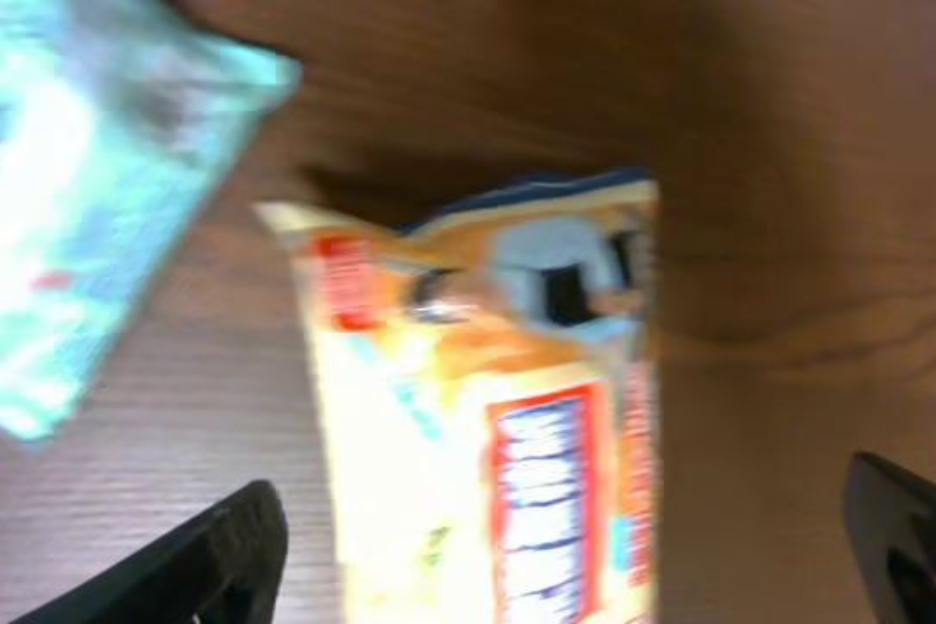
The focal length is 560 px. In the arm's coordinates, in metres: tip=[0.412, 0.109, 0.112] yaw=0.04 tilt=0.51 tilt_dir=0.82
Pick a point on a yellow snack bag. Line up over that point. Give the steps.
Yellow snack bag: pixel (477, 312)
Where the gripper would land: (456, 415)
Gap right in the image ≈ 0.005 m
Gap up in the image ≈ 0.029 m
Image right, in the arm's axes = (cos(yaw), sin(yaw)) = (cos(0.04), sin(0.04)) = (0.999, 0.040)
Image up, in the arm's axes = (-sin(yaw), cos(yaw)) = (-0.040, 0.999)
Move = gap right × image right + gap up × image up = 0.005 × (0.999, 0.040) + 0.029 × (-0.040, 0.999) = (0.004, 0.029) m
Target = tip + move = (0.412, 0.109) + (0.004, 0.029) = (0.416, 0.138) m
Length of the move = √(0.004² + 0.029²) = 0.029 m
Lined up before moving (within 0.02 m)? 0.029 ≥ 0.02, so no
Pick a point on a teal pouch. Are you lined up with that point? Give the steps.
Teal pouch: pixel (134, 96)
Where the gripper would land: (456, 415)
Gap right in the image ≈ -0.085 m
Gap up in the image ≈ 0.091 m
Image right, in the arm's axes = (cos(yaw), sin(yaw)) = (cos(0.04), sin(0.04)) = (0.999, 0.040)
Image up, in the arm's axes = (-sin(yaw), cos(yaw)) = (-0.040, 0.999)
Move = gap right × image right + gap up × image up = -0.085 × (0.999, 0.040) + 0.091 × (-0.040, 0.999) = (-0.089, 0.088) m
Target = tip + move = (0.412, 0.109) + (-0.089, 0.088) = (0.323, 0.197) m
Length of the move = √((-0.089)² + 0.088²) = 0.125 m
Lined up (within 0.02 m)? 0.125 ≥ 0.02, so no
